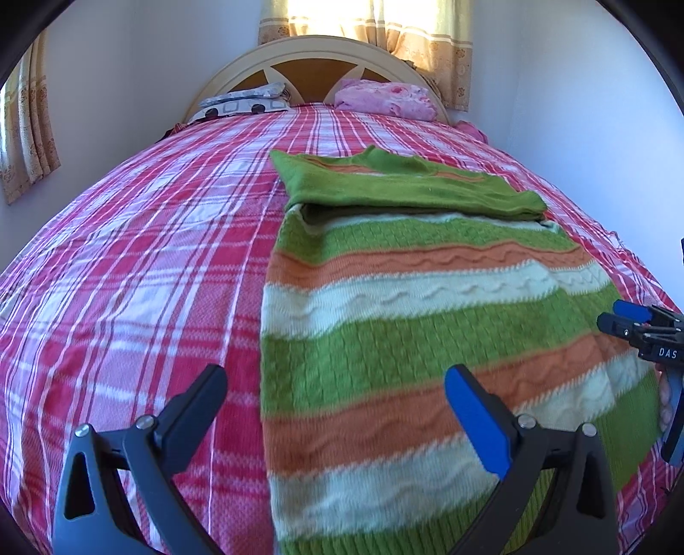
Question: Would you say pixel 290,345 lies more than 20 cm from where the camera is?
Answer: no

